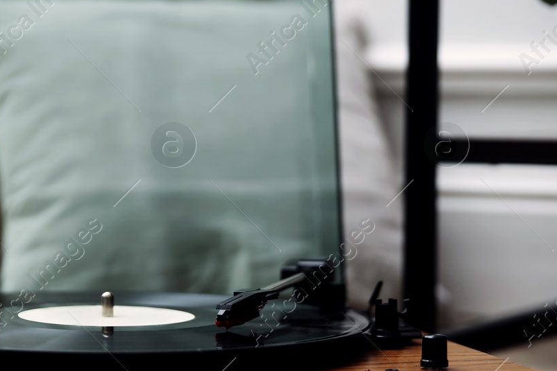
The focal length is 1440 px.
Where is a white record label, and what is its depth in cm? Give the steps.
Location: (97, 319)
Endpoints: (19, 315), (196, 317)
Apparent size = √((196 − 19)² + (317 − 315)²) = 177 px
True size ≈ 10.7 cm
Depth = focal length × true size ÷ apparent size = 1440 × 10.7 ÷ 177 = 87.1 cm
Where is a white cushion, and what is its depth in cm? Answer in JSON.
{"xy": [115, 116], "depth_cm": 126.9}
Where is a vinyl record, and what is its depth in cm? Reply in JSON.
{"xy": [106, 339], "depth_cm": 76.2}
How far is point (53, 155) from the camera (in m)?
1.242
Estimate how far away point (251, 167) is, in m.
1.274
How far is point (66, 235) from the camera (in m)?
1.218
